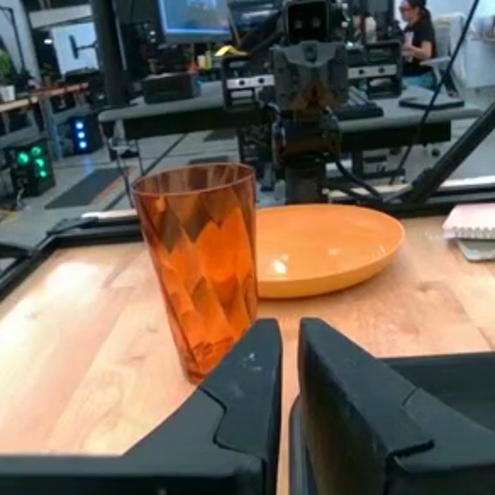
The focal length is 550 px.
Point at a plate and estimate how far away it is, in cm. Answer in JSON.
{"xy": [326, 243], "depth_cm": 65.5}
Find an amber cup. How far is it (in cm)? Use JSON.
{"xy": [194, 199], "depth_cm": 35.4}
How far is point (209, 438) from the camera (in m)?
0.062
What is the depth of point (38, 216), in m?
4.317
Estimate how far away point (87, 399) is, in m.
0.428
